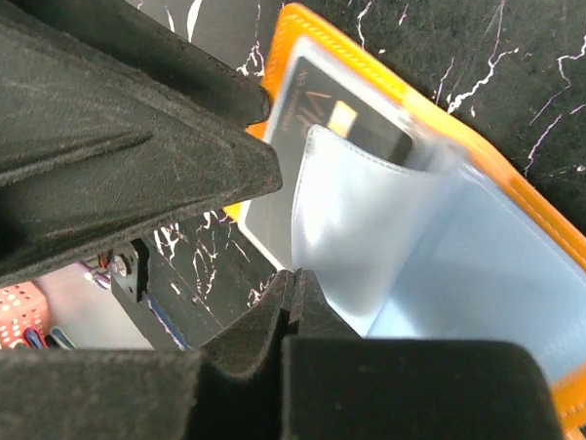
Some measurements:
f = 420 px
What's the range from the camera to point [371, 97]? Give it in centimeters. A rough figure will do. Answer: From the lens, point [371, 97] is about 14cm away.
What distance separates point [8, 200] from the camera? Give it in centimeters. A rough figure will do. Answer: The camera depth at point [8, 200] is 11cm.
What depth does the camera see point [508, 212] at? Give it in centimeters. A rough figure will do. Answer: Point [508, 212] is at a depth of 11cm.
